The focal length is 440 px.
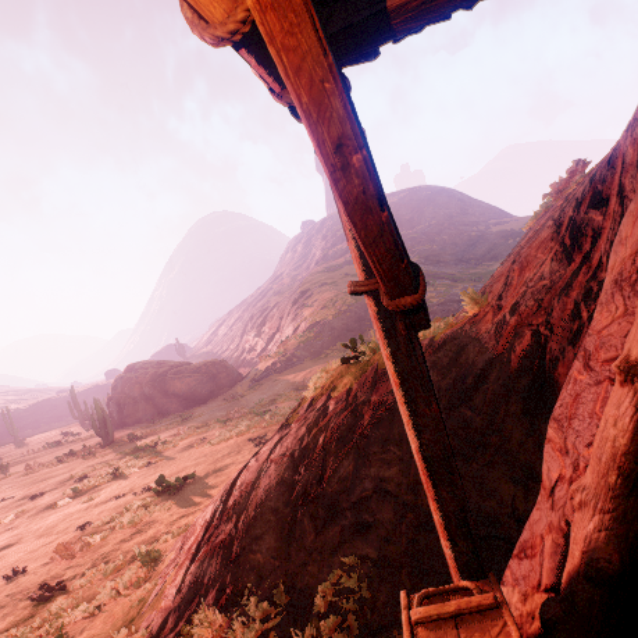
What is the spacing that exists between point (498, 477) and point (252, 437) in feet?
47.8

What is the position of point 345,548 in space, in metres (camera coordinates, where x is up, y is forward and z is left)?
(-2.57, 4.76, -0.30)

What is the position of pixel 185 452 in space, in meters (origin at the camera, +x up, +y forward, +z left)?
(-5.69, 18.68, 5.58)

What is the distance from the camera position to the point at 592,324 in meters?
3.25

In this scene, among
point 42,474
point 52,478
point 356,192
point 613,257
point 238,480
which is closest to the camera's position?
point 356,192

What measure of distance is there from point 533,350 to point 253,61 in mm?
4172

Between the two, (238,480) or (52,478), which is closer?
(238,480)

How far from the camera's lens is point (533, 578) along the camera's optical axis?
3138 millimetres

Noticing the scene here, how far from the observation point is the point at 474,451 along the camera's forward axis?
467cm

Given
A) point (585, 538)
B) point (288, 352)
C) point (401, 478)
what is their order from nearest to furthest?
point (585, 538), point (401, 478), point (288, 352)

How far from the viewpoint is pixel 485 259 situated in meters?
58.6

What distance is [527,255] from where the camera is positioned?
6.03 meters

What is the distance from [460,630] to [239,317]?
7685 cm

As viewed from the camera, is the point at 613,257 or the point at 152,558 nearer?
the point at 613,257

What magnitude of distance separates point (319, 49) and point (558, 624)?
3433mm

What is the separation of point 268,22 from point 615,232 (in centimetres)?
454

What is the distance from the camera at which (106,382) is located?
76604mm

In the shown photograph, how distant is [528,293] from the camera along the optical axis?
5.34m

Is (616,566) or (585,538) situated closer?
(616,566)

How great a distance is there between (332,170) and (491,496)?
377cm

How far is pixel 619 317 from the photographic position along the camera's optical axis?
2.89m

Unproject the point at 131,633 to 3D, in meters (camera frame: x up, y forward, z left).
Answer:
(-4.46, 6.11, 2.64)

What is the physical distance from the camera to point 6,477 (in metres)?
26.1
